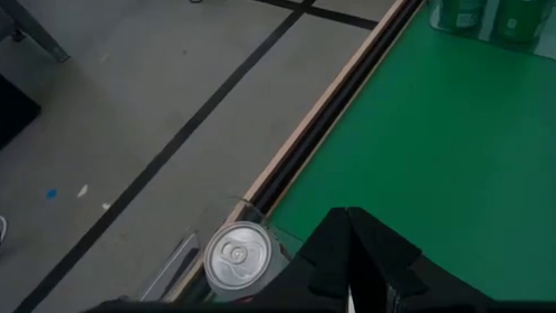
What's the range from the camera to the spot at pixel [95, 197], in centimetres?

171.9cm

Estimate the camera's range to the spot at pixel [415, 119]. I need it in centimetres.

45.9cm

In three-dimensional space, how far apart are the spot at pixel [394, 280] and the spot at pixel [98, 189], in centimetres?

188.3cm

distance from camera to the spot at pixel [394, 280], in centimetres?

6.2cm

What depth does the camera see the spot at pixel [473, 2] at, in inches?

18.5in

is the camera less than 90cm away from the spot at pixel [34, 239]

nope

